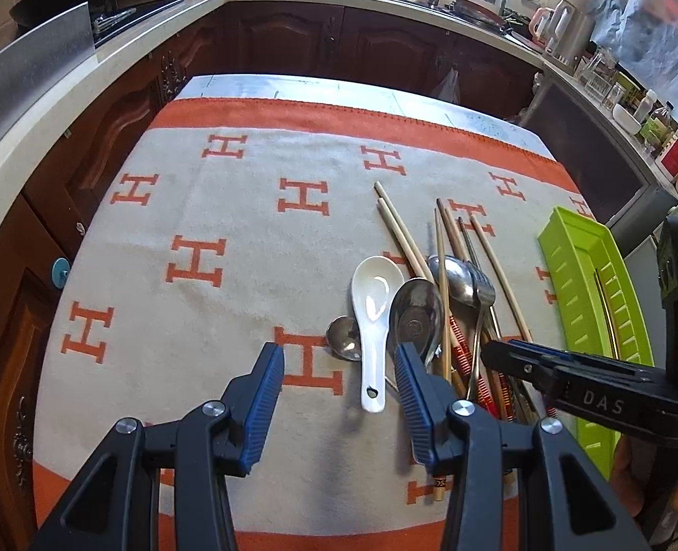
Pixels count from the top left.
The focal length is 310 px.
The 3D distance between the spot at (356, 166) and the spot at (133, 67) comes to 0.38 metres.
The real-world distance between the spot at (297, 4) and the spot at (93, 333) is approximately 0.93 metres.
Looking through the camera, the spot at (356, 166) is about 0.31 metres away.
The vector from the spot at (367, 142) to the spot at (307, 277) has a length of 0.20 metres.
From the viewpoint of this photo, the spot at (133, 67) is 0.30 metres away.
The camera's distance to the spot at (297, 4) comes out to 0.61 metres.
